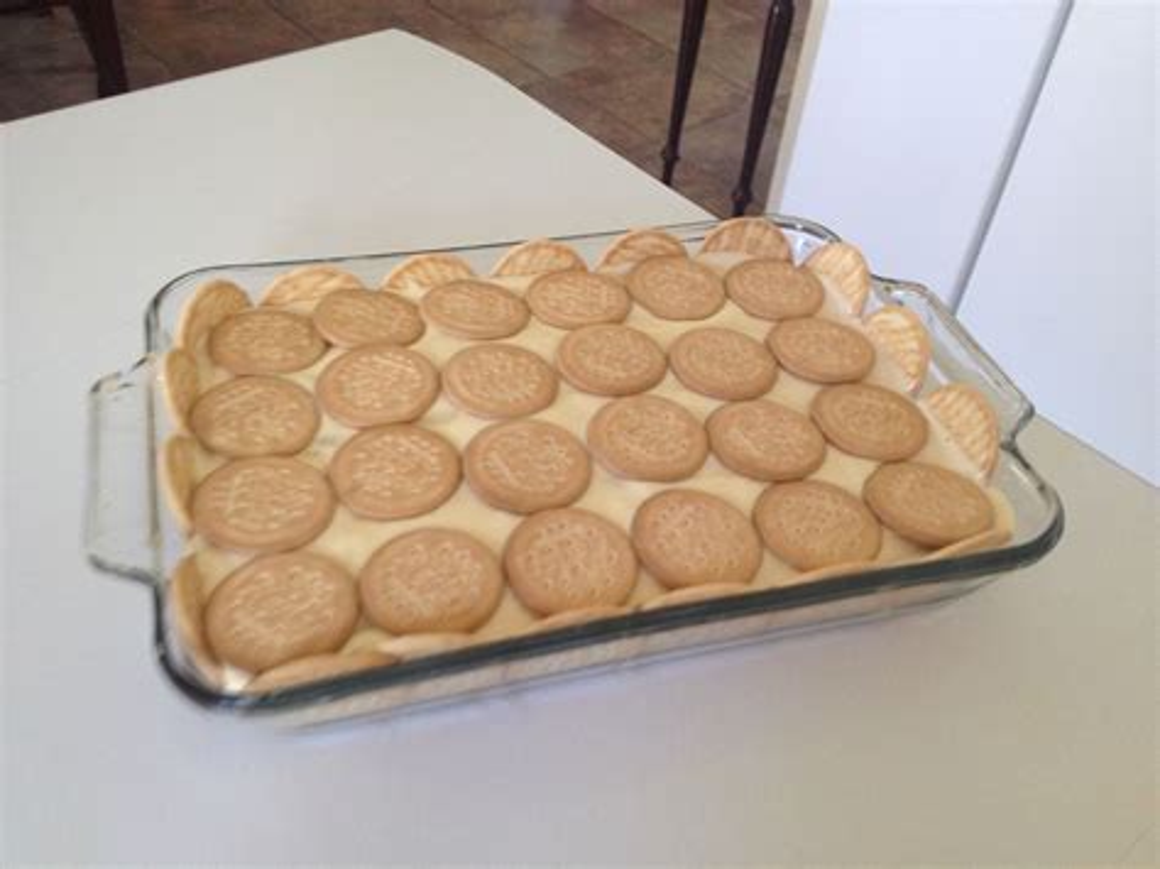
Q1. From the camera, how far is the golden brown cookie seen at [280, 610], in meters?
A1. Maybe 0.578 meters.

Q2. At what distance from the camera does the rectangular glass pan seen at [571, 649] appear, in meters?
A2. Looks like 0.569 meters.

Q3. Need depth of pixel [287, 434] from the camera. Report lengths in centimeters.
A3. Somewhere near 64.8 centimeters.

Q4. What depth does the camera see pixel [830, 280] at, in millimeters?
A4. It's 780 millimeters away.

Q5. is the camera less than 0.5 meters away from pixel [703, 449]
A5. no

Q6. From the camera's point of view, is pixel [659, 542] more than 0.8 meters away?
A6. no

